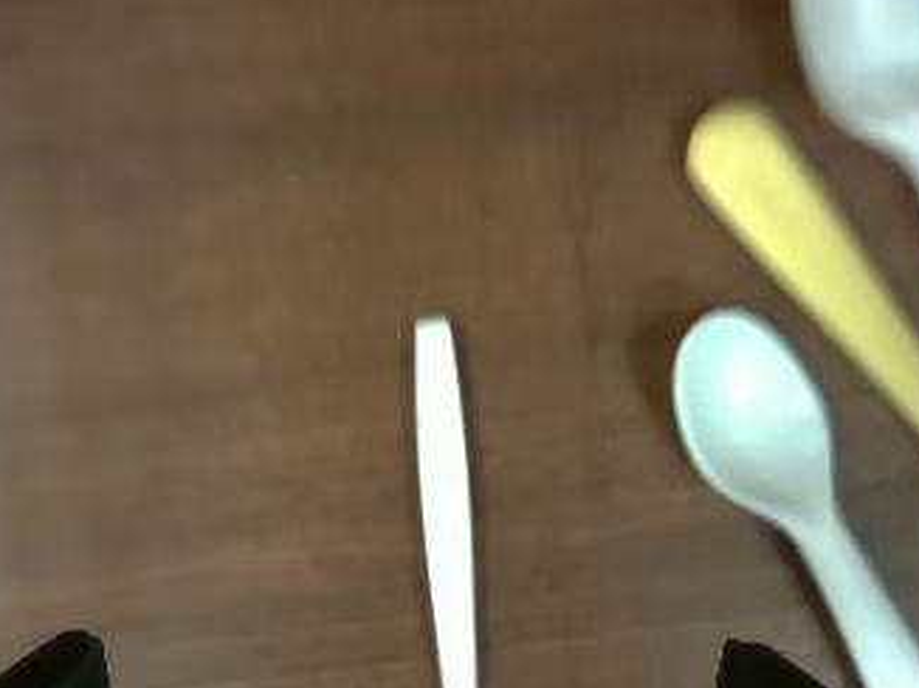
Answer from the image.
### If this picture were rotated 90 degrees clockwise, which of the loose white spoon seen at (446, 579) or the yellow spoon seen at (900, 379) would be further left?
the loose white spoon

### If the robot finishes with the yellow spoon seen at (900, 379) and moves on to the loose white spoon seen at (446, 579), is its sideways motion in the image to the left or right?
left

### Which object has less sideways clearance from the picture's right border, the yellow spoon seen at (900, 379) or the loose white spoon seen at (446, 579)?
the yellow spoon

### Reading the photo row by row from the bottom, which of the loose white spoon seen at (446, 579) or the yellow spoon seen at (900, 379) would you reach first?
the loose white spoon

